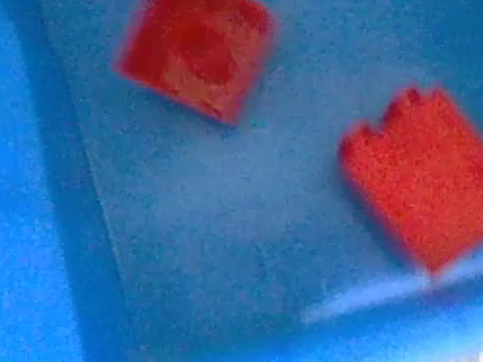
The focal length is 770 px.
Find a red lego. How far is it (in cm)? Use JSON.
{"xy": [425, 174], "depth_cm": 19.3}
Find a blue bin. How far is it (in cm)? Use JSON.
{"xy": [53, 281], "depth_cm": 16.5}
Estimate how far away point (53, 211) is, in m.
0.18
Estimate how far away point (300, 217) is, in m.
0.22
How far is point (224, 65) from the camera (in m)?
0.21
